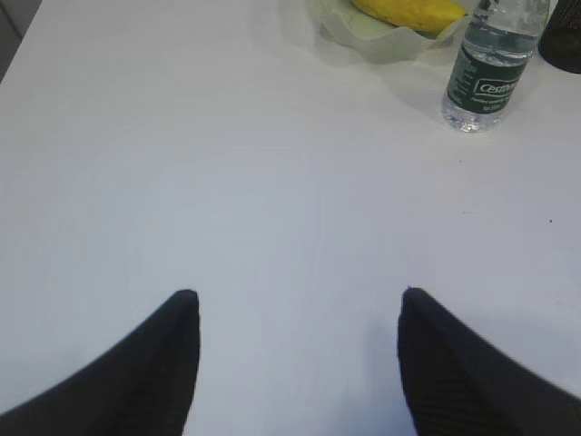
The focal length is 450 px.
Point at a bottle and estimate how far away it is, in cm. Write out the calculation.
Position in the image: (490, 64)
Endpoints: (460, 46), (522, 72)
Size in the image = √((522 − 460)² + (72 − 46)²) = 67 px
True size ≈ 5.8 cm
Distance from the camera = focal length × true size ÷ size in the image = 450 × 5.8 ÷ 67 = 39.0 cm
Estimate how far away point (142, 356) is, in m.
0.085
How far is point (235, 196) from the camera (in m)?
0.420
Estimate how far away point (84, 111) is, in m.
0.490
